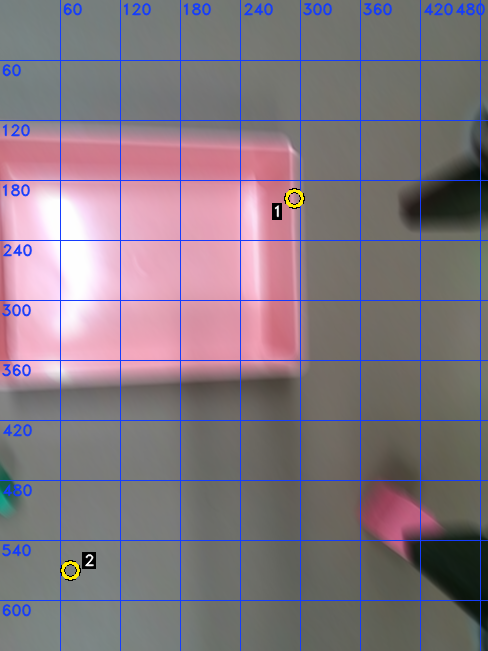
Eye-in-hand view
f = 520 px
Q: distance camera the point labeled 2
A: 58.7 cm
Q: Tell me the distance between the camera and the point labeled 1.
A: 56.8 cm
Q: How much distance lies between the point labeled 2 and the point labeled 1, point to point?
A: 49.3 cm
